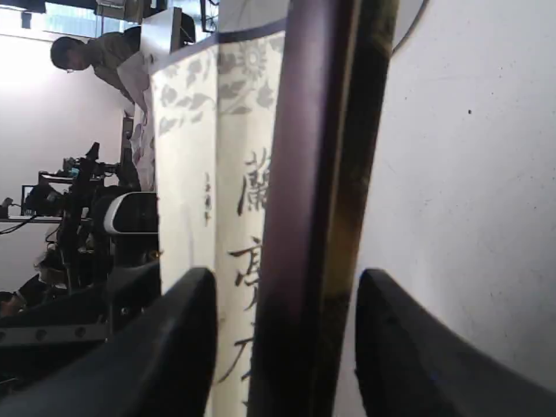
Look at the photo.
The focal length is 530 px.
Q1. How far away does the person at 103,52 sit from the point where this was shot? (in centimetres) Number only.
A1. 325.7

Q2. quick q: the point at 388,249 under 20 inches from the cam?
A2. Yes.

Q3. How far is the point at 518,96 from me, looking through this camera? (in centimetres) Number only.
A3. 23.1

